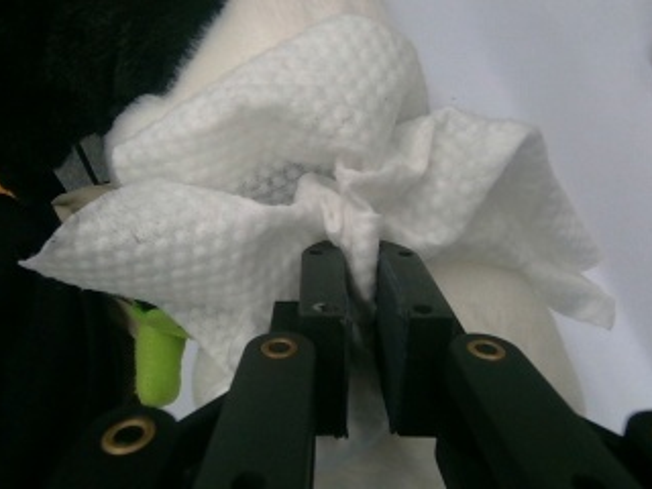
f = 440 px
I wonder if the crumpled white wipe located at column 288, row 184 is further away from the camera than point column 106, row 296. Format: JSON
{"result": false}
How far off is point column 345, row 153 from whoever took this picture? [meters] Format: JSON
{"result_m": 0.104}
Looking at this photo, is point column 622, row 359 or point column 373, row 449 farther from where the picture was taken? Format: JSON
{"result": "point column 622, row 359"}
Estimate the distance between the camera and point column 471, row 233. [meters] Format: JSON
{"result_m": 0.120}
Give the depth of point column 43, row 422 relative to the camera. [meters] Format: JSON
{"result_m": 0.292}
distance from camera to point column 249, row 367? [meters] Format: JSON
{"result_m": 0.065}
Give an estimate of the distance between the crumpled white wipe located at column 288, row 184 and point column 373, row 449. [meters] Format: JSON
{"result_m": 0.067}
